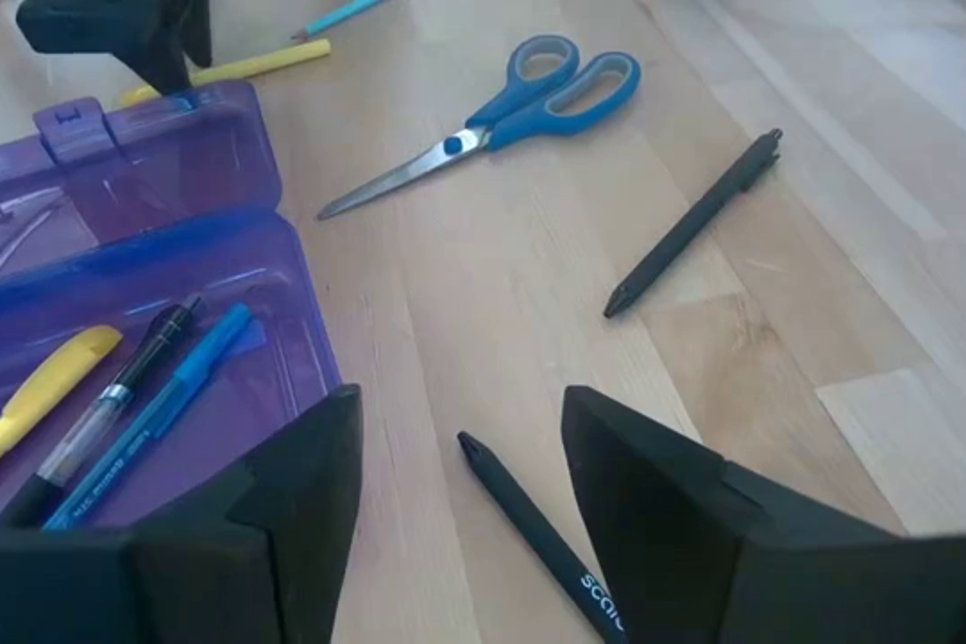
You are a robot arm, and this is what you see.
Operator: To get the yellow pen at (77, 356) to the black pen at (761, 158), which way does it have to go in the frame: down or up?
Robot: Up
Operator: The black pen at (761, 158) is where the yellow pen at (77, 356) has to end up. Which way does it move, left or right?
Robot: Right
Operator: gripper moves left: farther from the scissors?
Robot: Yep
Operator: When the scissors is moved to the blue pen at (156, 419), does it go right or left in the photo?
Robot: Left
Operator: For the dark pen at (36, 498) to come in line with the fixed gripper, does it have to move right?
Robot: Yep
